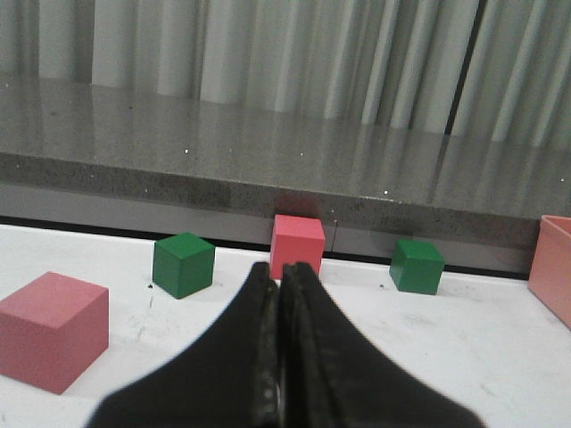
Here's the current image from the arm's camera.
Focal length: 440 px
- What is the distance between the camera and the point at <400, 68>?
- About 116.0 cm.
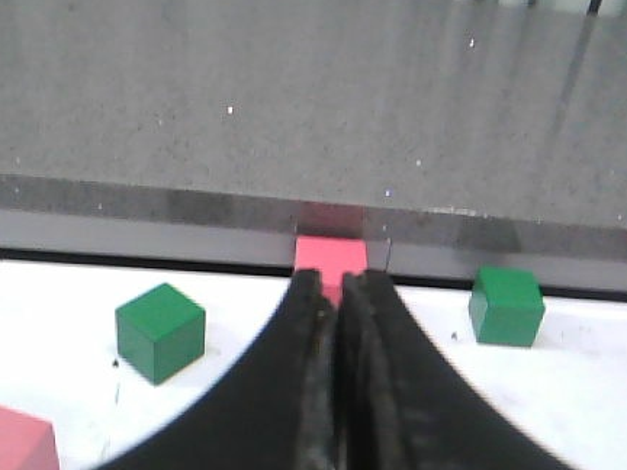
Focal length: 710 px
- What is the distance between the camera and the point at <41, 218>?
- About 63.6 cm.
